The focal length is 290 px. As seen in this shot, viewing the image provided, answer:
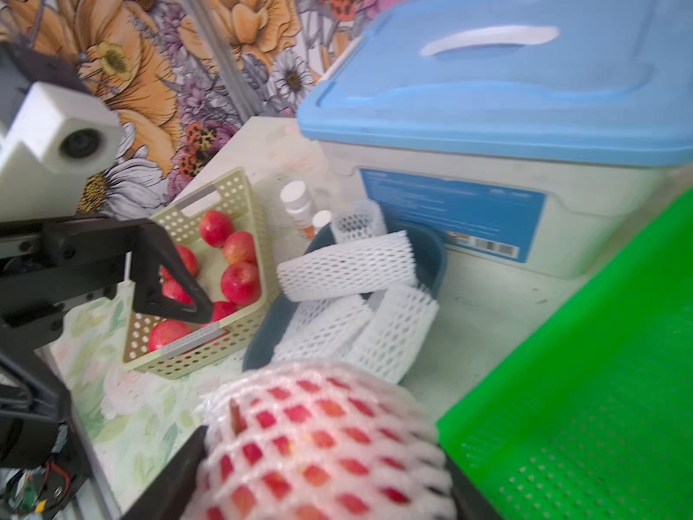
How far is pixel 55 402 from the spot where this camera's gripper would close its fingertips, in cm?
11.4

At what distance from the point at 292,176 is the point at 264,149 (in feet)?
0.517

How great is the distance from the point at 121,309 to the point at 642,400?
720 millimetres

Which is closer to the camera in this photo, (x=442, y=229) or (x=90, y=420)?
(x=442, y=229)

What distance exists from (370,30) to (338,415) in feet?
1.452

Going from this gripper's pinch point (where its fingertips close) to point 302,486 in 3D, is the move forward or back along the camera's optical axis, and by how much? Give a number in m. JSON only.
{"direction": "back", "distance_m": 0.031}

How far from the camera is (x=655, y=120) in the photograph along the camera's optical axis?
192mm

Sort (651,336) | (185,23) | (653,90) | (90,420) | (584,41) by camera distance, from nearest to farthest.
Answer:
1. (653,90)
2. (584,41)
3. (651,336)
4. (90,420)
5. (185,23)

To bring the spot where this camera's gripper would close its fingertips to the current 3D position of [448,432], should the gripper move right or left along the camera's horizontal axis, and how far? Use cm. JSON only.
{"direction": "right", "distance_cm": 7.9}

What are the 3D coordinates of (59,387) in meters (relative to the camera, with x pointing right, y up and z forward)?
(-0.124, -0.051, 0.110)

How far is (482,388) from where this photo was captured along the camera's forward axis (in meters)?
0.214

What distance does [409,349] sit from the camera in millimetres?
245

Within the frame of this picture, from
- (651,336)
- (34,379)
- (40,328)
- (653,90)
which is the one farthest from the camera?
(651,336)

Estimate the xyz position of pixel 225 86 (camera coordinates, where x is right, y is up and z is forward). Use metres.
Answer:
(-0.331, 0.436, 0.765)

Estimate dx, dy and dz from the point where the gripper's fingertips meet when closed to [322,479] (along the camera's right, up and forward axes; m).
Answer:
(0.006, 0.009, -0.030)

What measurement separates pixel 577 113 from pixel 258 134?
0.684 metres

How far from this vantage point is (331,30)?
562 mm

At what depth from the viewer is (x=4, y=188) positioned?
0.130 m

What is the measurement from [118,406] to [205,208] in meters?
0.337

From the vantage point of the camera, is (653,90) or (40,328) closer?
(40,328)

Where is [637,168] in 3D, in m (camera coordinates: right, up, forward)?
(0.185, 0.055, 0.216)

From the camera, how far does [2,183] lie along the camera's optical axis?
0.127m

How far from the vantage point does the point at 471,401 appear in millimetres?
210

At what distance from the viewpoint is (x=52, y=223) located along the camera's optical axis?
0.161 metres

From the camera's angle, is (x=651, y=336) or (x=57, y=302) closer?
(x=57, y=302)

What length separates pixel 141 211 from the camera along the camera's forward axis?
0.663 metres

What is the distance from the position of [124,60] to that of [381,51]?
581 millimetres
